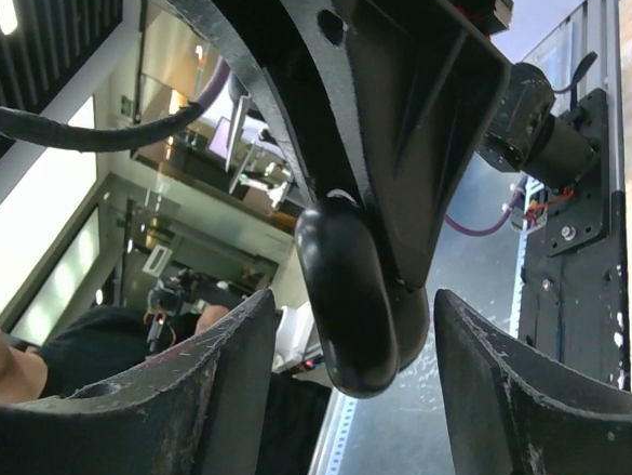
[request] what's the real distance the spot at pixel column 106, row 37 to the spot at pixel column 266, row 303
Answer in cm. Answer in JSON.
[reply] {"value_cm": 514}
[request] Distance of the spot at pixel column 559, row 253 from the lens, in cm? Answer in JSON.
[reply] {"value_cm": 43}
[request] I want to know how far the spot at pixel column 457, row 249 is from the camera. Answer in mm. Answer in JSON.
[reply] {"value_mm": 640}
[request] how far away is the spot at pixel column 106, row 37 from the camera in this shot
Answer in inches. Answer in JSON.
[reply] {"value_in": 178}
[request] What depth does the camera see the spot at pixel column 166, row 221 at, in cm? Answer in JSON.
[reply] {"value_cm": 539}
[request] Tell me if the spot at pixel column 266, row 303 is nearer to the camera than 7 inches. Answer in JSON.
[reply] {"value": true}
